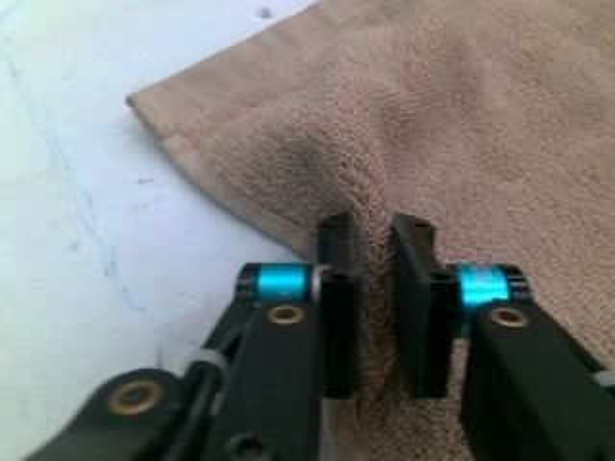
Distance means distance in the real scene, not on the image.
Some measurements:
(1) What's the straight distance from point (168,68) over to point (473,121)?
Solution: It's about 10.8 cm.
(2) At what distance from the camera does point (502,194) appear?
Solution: Close to 10.8 cm.
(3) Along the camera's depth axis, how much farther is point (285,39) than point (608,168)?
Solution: It's 3.5 cm deeper.
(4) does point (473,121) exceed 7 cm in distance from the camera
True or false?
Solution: True
